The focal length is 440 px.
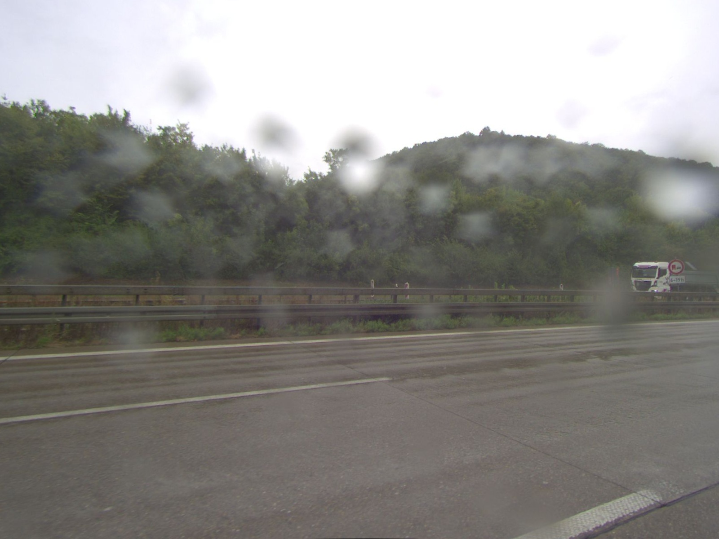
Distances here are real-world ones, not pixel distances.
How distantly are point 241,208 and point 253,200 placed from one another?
5.82 ft

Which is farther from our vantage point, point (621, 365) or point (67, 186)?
point (67, 186)

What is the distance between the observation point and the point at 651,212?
2236 cm

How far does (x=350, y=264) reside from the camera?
3943 centimetres

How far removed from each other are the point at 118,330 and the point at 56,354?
62.0 inches

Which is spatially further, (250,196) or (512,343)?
(250,196)

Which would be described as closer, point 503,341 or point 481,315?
point 503,341

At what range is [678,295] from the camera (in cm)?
2150

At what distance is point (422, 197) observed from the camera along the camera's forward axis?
48.5 metres

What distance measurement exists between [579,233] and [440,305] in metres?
50.3

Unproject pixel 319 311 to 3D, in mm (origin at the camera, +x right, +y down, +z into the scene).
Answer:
(-1027, 1035, 11361)

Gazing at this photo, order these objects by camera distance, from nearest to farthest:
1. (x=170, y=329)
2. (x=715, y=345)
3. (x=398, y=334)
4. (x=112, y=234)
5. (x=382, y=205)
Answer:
(x=170, y=329), (x=398, y=334), (x=715, y=345), (x=112, y=234), (x=382, y=205)

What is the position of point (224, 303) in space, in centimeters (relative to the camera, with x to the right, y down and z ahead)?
(-332, 82, 1097)

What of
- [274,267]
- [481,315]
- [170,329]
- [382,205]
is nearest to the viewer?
[170,329]

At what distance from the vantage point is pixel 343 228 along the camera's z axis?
42.5 metres

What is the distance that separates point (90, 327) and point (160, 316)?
134 centimetres

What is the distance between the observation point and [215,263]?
111 feet

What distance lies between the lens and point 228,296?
1129cm

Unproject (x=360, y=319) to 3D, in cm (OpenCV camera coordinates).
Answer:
(2, 142, 1306)

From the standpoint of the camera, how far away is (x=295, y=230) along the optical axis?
39143 mm

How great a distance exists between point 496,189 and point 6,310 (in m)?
52.8

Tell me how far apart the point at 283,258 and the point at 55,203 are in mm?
16761

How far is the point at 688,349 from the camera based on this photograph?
70.1ft
